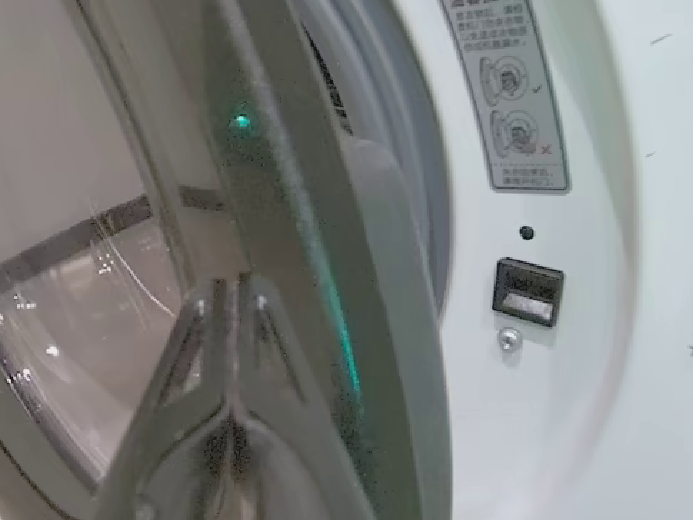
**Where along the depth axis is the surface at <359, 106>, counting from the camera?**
Roughly 0.250 m.

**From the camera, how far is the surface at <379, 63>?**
About 0.242 m from the camera.

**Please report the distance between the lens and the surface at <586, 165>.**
It's roughly 0.223 m from the lens.

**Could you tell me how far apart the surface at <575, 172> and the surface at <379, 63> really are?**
approx 0.072 m

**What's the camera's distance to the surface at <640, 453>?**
Looks like 0.250 m.

